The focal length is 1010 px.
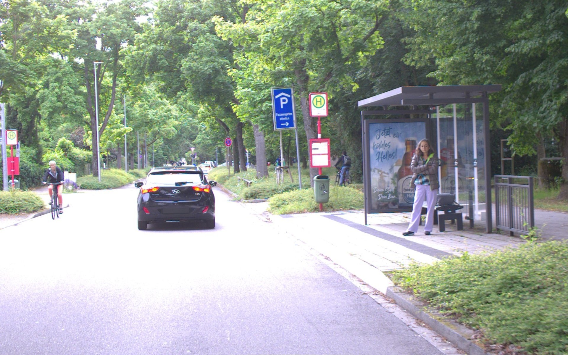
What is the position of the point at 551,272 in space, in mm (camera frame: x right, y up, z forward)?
(2187, -799, 8238)

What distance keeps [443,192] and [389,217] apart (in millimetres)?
5354

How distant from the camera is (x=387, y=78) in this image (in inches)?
1475

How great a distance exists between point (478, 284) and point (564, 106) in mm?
15602

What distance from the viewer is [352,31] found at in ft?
95.7

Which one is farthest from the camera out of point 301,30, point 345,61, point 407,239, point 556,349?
point 345,61

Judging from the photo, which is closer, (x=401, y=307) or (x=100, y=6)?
(x=401, y=307)

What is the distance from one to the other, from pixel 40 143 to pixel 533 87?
5163 centimetres

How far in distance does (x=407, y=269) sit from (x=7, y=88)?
84.1 ft

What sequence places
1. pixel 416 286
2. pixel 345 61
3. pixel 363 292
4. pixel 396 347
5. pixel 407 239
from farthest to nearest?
1. pixel 345 61
2. pixel 407 239
3. pixel 363 292
4. pixel 416 286
5. pixel 396 347

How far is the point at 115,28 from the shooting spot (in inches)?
2654

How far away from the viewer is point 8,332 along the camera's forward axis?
9.18 meters

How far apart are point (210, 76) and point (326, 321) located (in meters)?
39.3

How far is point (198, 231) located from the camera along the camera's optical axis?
22.3 meters

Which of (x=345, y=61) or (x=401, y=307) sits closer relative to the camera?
(x=401, y=307)

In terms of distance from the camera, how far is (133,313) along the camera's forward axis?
398 inches

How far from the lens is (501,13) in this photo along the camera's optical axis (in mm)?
24803

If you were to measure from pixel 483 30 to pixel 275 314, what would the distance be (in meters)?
16.4

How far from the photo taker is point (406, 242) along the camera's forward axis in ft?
52.1

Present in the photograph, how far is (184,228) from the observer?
23099 millimetres

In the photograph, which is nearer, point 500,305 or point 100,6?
point 500,305

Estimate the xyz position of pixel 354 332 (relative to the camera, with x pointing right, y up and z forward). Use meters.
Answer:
(0.64, -1.41, 9.04)

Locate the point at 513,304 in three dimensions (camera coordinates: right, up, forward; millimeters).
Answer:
(1802, -1013, 7895)
